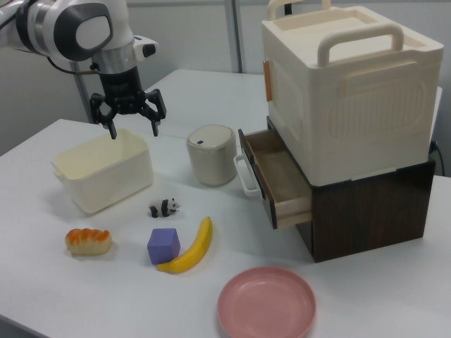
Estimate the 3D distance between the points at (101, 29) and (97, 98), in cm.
19.8
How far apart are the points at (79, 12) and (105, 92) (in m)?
0.20
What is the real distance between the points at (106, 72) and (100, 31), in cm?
10.4
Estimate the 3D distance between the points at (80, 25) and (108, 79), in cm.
15.3
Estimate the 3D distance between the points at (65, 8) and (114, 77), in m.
0.17
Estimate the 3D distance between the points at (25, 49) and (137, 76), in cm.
20.5
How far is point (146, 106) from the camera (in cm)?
90.1
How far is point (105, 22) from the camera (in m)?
0.71
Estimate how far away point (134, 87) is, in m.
0.84
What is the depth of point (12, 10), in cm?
70.1
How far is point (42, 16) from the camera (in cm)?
67.1
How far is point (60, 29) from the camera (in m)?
0.66
